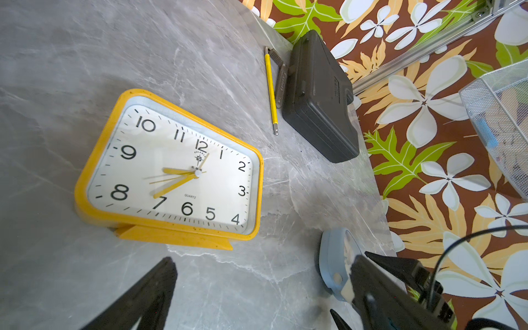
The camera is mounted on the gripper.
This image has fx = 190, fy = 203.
For alignment with the yellow clock, how should the TCP move across and up or down in its own frame? Round it. Tell me briefly. Answer: 3 in left and 0 in up should do it.
Along the approach axis only, how far from the fingertips to the yellow clock? Round it. Tell me briefly. Answer: The yellow clock is 3 in ahead.
